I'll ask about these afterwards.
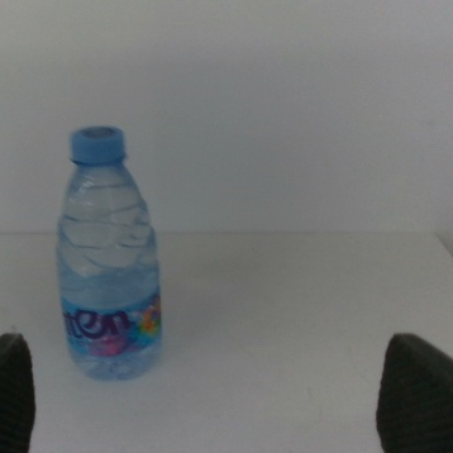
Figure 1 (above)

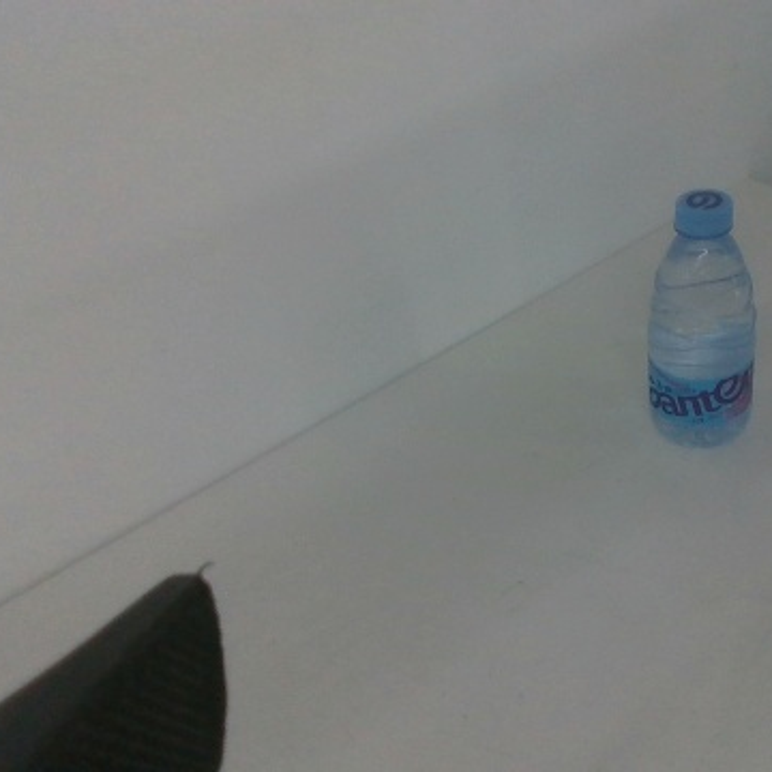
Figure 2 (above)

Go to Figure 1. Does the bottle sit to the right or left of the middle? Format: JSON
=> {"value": "left"}
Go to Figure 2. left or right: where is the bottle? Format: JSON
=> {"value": "right"}
